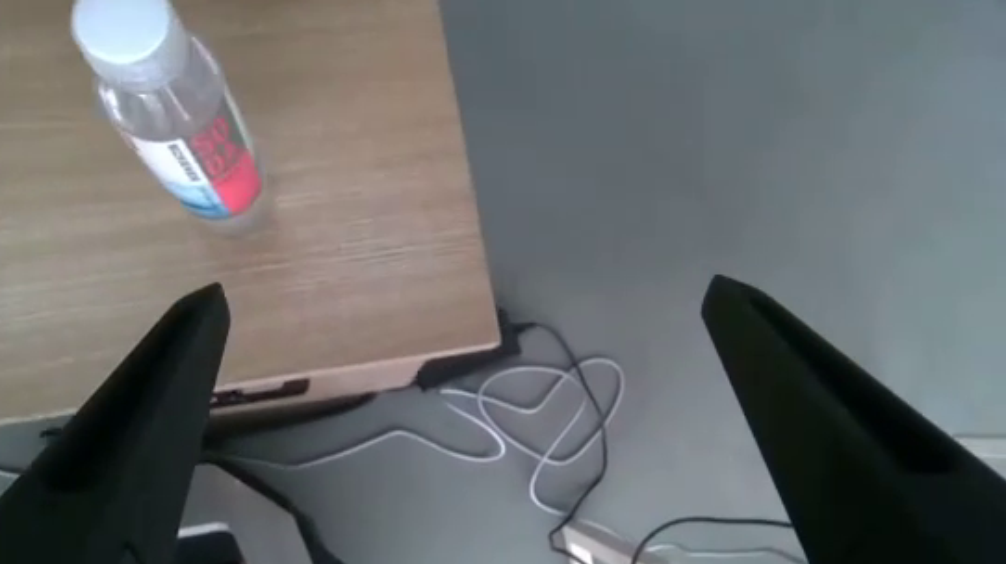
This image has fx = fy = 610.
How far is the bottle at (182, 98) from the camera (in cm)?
27.7
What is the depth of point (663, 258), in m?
1.274
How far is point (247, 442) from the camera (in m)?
1.145
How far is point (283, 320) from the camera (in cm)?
42.4
